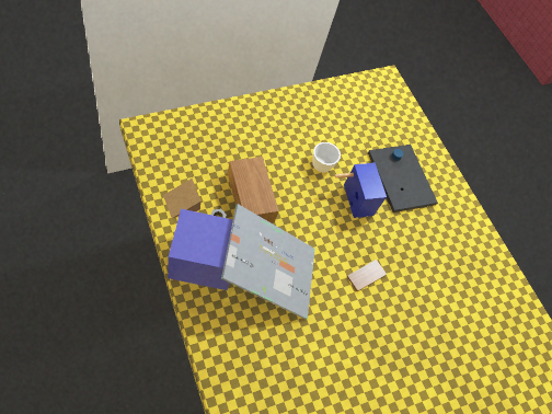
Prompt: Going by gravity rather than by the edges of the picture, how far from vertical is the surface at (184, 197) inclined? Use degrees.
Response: 58

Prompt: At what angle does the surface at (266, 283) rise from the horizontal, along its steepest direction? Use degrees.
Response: 34

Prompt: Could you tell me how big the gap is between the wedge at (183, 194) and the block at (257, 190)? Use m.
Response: 0.065

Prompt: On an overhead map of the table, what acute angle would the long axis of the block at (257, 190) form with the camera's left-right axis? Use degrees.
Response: 75

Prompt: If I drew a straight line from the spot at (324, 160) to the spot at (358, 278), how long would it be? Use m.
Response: 0.243

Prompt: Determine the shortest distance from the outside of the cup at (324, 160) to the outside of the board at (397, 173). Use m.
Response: 0.077

